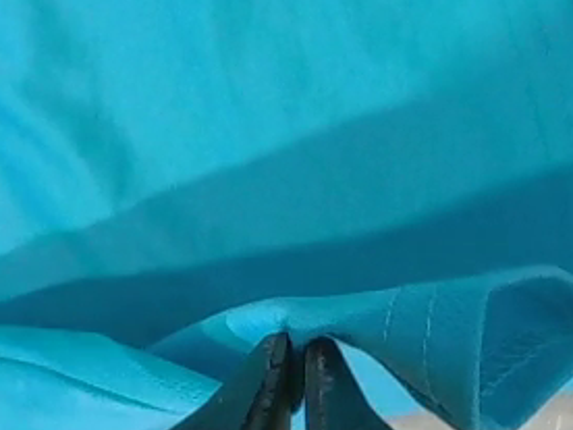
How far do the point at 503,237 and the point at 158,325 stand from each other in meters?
0.122

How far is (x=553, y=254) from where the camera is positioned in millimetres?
216

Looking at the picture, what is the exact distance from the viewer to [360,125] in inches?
8.93

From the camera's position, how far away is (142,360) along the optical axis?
10.52 inches

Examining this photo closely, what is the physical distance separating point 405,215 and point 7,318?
163mm

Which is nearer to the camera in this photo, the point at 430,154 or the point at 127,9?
the point at 430,154

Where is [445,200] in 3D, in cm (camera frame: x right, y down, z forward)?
(4.4, -0.4, 22.4)

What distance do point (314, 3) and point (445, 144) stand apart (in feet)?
0.169

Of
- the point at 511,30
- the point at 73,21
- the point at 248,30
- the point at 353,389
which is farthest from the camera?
the point at 73,21

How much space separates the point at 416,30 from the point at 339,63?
0.023 m

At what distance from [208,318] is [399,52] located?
0.349 feet

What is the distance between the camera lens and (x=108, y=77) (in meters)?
0.254

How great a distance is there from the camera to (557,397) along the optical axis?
230mm

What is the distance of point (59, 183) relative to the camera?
27.6 centimetres

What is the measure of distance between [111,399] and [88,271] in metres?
0.045

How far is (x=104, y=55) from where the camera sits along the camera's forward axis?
25.2 cm

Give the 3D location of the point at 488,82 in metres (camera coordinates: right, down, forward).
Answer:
(0.052, -0.034, 0.209)

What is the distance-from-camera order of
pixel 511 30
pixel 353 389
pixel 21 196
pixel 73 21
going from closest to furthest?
pixel 353 389 → pixel 511 30 → pixel 73 21 → pixel 21 196

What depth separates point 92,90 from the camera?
25.8cm

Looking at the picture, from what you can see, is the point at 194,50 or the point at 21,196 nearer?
the point at 194,50

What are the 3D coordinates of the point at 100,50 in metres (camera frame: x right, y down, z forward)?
(-0.056, -0.049, 0.252)

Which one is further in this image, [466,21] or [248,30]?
[248,30]

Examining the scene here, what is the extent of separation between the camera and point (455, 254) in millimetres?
228
